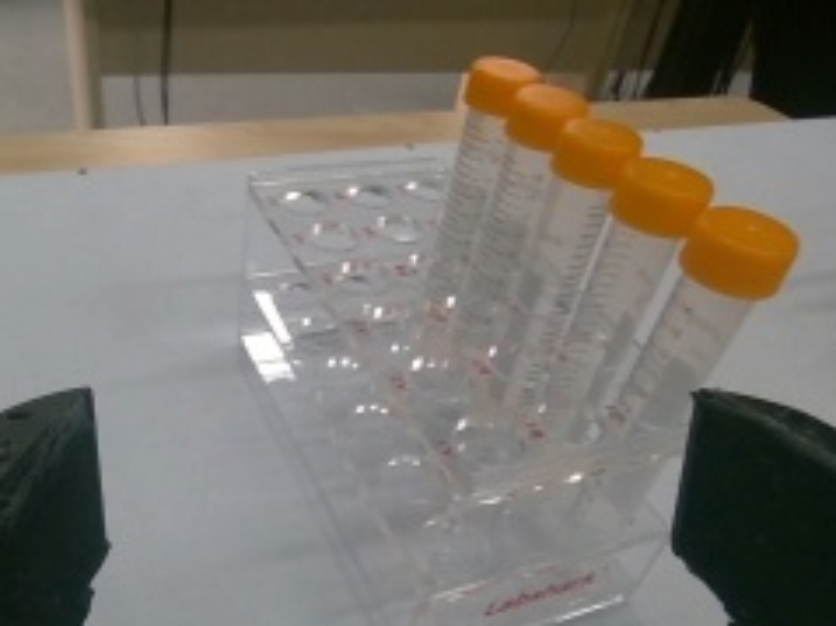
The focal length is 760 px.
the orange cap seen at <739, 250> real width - 2 cm
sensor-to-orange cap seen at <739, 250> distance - 15 cm
